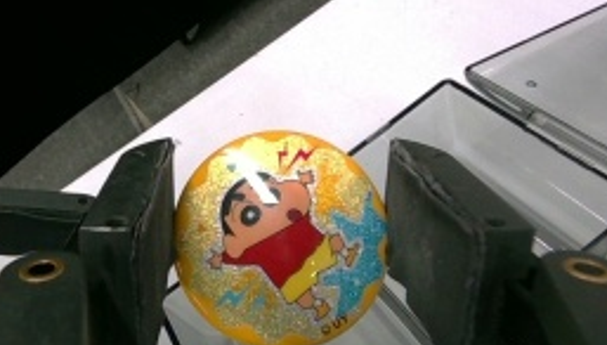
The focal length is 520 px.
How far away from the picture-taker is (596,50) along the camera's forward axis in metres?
0.20

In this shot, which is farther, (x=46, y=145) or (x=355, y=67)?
(x=46, y=145)

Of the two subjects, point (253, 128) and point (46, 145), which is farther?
point (46, 145)

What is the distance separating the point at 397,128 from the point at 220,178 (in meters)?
0.10

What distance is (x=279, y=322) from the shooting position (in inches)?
3.41

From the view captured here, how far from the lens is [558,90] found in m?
0.19

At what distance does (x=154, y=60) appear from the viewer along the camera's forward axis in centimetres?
134.4

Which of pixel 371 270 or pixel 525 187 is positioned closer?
pixel 371 270

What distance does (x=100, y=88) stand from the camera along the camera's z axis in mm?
1247

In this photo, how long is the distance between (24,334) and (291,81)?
0.742 ft

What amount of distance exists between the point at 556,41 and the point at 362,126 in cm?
8.0

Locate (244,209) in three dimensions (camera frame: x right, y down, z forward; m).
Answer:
(-0.011, 0.006, 0.091)

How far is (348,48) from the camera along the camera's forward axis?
10.47 inches

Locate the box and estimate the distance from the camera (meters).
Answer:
[563, 183], 0.160 meters

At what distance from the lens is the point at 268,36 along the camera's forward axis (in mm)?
1264

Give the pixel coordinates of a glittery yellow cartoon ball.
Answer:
[272,270]

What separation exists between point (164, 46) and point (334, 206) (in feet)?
4.30

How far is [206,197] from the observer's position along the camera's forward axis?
9.1 cm

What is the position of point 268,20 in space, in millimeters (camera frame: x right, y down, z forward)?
(-94, -392, 1303)
